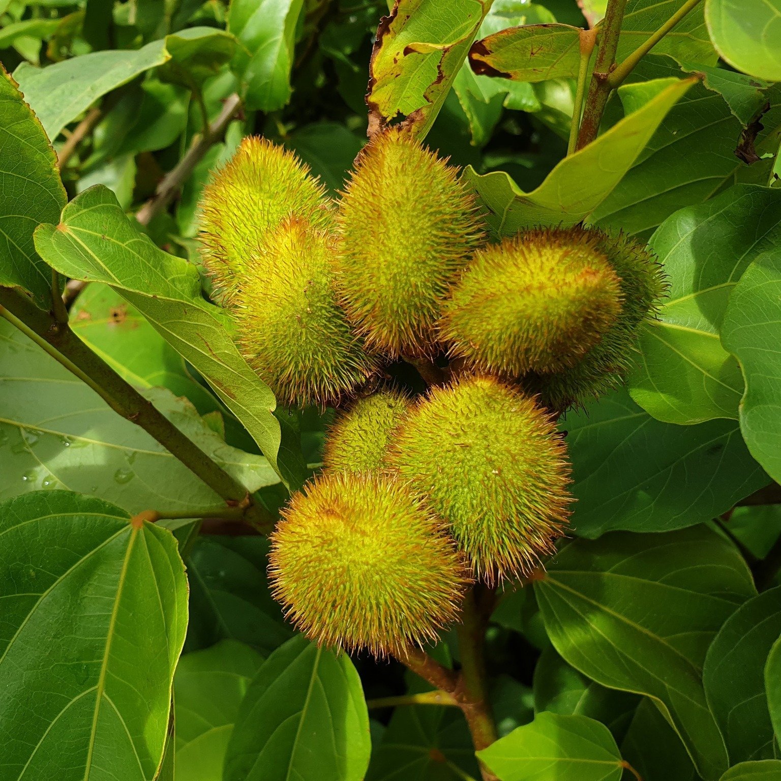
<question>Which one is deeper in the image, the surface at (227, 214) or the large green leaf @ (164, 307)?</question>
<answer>surface at (227, 214)</answer>
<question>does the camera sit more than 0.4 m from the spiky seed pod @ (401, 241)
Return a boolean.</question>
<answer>False</answer>
